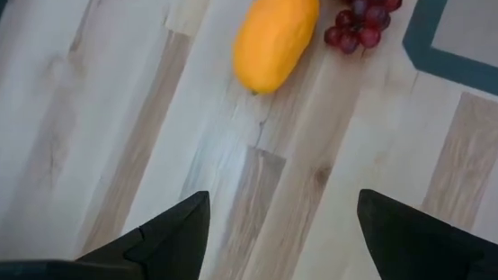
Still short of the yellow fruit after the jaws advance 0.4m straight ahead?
No.
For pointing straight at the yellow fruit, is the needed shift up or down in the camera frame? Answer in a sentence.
That's a move up.
